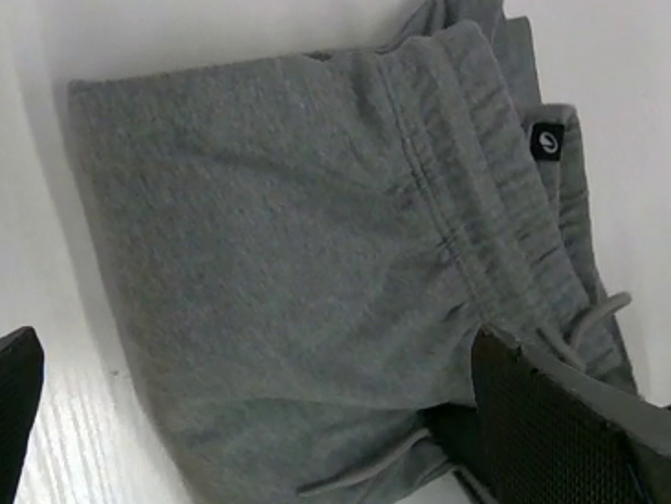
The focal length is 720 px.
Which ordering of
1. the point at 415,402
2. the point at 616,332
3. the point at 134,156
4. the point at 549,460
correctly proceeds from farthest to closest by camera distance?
1. the point at 616,332
2. the point at 415,402
3. the point at 134,156
4. the point at 549,460

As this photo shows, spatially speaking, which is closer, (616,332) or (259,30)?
(259,30)

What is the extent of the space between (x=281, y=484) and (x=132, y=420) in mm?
76

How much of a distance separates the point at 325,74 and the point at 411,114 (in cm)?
4.7

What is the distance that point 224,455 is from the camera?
0.319 m

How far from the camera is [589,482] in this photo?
101 millimetres

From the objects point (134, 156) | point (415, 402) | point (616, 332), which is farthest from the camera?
point (616, 332)

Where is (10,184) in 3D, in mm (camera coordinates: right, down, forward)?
(-140, -29, 296)

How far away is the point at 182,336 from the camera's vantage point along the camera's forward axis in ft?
1.003

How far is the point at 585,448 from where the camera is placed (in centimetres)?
10.2

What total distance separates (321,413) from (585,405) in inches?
9.63

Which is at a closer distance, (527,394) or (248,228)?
(527,394)

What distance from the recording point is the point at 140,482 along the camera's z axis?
0.317 m

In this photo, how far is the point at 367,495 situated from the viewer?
35.6cm

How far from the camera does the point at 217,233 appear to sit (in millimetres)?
310

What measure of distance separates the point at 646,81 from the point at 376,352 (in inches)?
10.41

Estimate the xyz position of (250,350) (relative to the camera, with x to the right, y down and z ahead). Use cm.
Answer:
(-3.9, 4.4, 31.5)

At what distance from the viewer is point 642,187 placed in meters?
0.465

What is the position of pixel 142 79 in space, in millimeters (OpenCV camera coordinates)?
(-83, -73, 298)

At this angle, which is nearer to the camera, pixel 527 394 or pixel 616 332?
pixel 527 394

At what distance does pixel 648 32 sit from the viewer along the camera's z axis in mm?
471

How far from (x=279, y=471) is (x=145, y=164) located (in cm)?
15.4

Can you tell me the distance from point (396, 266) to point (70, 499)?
183 mm
